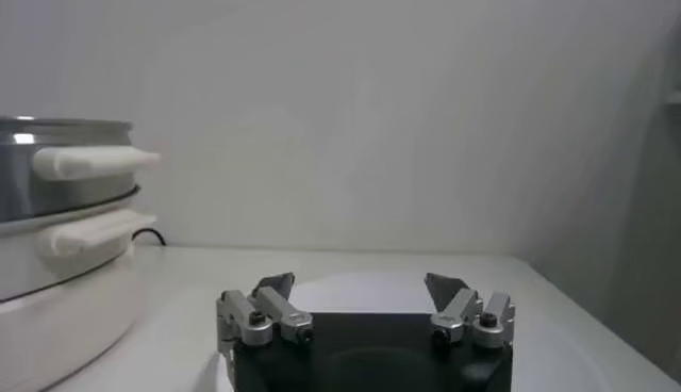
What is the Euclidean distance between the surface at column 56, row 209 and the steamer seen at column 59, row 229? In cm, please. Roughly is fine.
2 centimetres
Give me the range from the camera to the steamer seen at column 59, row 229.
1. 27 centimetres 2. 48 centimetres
1. 27 centimetres
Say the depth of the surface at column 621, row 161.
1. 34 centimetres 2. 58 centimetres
2. 58 centimetres
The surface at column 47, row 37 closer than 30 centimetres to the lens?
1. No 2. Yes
1. No
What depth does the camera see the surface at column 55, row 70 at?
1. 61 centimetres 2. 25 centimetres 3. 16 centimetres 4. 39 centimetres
1. 61 centimetres
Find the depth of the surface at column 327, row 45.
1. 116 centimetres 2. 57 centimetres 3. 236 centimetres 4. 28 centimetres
2. 57 centimetres
